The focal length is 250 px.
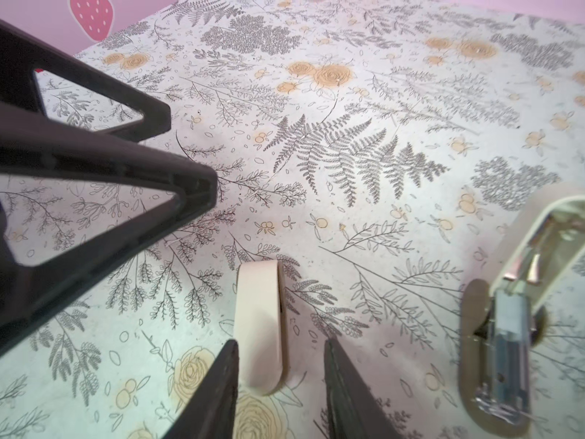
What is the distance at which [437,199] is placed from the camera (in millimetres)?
194

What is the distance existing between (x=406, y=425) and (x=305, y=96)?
0.268m

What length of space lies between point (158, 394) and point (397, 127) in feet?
0.875

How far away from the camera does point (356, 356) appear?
0.144m

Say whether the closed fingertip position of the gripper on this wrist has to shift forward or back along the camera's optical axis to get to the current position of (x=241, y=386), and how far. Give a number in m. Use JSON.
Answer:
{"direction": "forward", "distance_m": 0.044}

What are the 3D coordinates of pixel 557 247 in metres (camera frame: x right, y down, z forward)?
(0.120, 0.012, 0.118)

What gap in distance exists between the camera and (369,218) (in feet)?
0.617

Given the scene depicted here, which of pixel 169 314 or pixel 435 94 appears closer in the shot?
pixel 169 314

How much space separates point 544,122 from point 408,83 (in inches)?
4.77

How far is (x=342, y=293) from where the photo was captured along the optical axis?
0.162 metres

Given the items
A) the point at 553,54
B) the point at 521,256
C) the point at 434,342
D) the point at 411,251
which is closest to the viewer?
the point at 521,256

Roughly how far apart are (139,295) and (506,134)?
0.323 meters

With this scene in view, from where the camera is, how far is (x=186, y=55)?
0.332 metres

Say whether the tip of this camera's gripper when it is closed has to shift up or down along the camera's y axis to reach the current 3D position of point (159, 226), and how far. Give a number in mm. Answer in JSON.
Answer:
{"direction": "up", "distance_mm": 46}

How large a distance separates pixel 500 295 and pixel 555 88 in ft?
0.815

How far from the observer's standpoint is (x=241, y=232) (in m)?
0.188

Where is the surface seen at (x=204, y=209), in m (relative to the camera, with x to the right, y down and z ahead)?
(-0.034, -0.004, 0.094)

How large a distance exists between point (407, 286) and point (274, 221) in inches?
3.95

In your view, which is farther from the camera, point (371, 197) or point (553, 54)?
point (553, 54)

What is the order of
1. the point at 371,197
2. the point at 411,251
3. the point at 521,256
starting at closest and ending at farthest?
the point at 521,256
the point at 411,251
the point at 371,197

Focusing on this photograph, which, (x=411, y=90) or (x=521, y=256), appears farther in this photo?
(x=411, y=90)

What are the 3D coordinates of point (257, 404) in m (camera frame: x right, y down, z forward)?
(-0.019, 0.093, 0.134)

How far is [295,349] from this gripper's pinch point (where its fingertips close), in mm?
57

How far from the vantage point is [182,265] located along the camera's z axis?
0.580 feet

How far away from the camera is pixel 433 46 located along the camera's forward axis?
0.304 m

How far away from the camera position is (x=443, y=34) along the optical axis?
1.039ft

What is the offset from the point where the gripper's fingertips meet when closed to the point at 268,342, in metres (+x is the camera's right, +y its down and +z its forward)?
(-0.005, 0.003, 0.014)
